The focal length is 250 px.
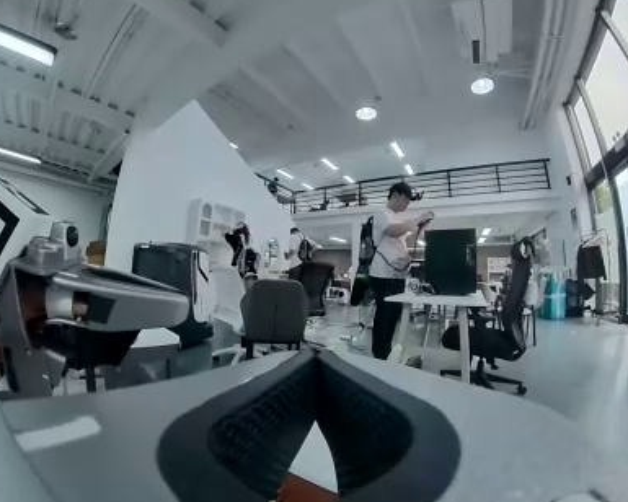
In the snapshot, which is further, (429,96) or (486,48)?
(429,96)

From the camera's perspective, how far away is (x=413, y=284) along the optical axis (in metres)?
1.605

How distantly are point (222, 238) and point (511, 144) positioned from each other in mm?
6844

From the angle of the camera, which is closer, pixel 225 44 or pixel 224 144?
pixel 225 44

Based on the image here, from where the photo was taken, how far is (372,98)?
5.596 m

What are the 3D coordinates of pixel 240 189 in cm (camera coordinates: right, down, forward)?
(-135.5, -111.2, 429.6)

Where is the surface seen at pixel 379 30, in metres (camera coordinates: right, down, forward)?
(1.248, -4.192, 3.507)

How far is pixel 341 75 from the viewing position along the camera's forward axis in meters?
4.866

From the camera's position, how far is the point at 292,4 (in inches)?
38.41

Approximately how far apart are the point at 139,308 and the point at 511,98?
7509 millimetres

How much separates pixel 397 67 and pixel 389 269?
508.5 cm

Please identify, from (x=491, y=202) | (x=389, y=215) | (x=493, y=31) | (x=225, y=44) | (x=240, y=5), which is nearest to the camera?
(x=240, y=5)

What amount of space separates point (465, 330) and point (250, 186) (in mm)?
4266

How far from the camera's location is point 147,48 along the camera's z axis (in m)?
1.339

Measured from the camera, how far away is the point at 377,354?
1.950 metres

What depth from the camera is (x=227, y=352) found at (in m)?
2.012

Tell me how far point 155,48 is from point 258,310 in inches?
84.58

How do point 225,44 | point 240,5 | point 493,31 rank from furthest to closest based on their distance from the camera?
point 493,31, point 225,44, point 240,5

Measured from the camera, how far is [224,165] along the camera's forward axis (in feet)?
12.957

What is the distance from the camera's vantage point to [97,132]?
2530 millimetres

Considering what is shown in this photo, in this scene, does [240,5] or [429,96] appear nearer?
[240,5]

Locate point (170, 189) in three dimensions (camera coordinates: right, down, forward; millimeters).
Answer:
(-1998, -818, 3046)

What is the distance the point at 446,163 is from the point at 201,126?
5762mm
